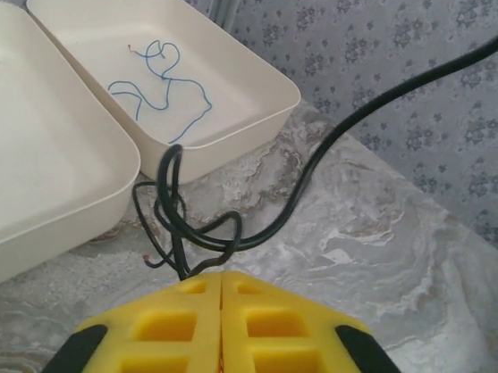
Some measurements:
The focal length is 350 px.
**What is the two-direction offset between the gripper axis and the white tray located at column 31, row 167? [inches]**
8.1 inches left, 3.9 inches down

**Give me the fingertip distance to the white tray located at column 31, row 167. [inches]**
13.8 inches

